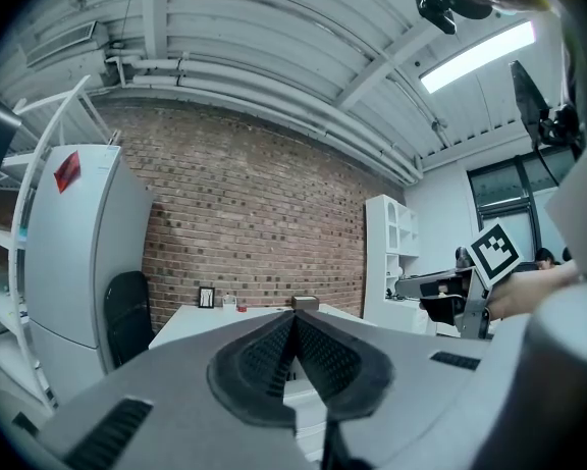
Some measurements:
In terms of distance to the camera, which is greater: the surface at (295, 254) or the surface at (194, 228)? Reply in plain English.
Answer: Of the surface at (295, 254) and the surface at (194, 228), the one sitting further away is the surface at (295, 254).
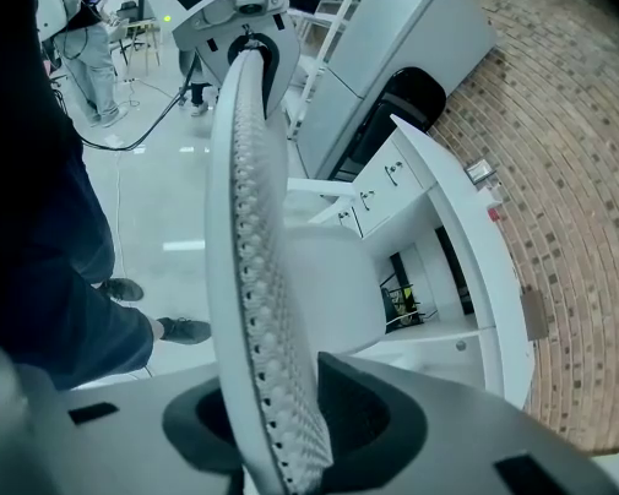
In terms of distance to the camera, which is greater: the surface at (417, 328) or the surface at (349, 131)? Reply in plain English.
Answer: Of the surface at (417, 328) and the surface at (349, 131), the one sitting further away is the surface at (349, 131).
